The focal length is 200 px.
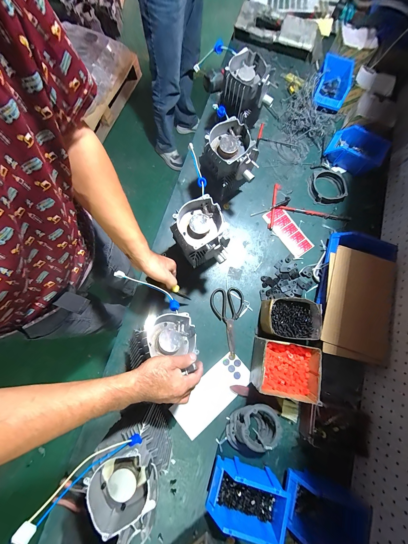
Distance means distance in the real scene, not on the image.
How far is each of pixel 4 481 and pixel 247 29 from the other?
2.446 meters

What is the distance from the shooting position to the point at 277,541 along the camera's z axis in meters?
0.465

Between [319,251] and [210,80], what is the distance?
76.9 centimetres

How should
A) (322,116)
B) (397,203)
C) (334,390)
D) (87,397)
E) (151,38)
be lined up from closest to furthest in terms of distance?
(87,397), (334,390), (397,203), (322,116), (151,38)

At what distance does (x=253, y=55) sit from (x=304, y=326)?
824 millimetres

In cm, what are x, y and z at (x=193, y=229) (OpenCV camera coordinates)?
(-2.5, -10.2, 49.0)

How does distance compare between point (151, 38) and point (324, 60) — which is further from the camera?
point (151, 38)

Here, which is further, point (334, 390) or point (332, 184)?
point (332, 184)

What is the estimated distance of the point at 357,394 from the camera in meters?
0.577

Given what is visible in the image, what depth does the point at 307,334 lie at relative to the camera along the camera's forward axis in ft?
1.880

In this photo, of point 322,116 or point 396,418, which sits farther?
point 322,116

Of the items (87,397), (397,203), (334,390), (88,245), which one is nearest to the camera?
(87,397)

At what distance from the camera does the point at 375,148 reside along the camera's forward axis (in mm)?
723

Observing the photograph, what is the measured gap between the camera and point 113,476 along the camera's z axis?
38.1cm

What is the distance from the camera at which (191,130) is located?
4.912 feet

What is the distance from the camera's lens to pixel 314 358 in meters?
0.529

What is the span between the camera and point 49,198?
248mm

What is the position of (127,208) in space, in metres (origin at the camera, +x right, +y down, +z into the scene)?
(-0.153, -0.127, 0.405)

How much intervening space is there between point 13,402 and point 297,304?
629mm

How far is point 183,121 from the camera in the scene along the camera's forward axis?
1456 millimetres

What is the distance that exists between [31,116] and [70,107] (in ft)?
0.309

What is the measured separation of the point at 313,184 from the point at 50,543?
1288 millimetres

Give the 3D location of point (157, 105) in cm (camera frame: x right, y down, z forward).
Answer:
(-26.7, -95.2, 115.2)
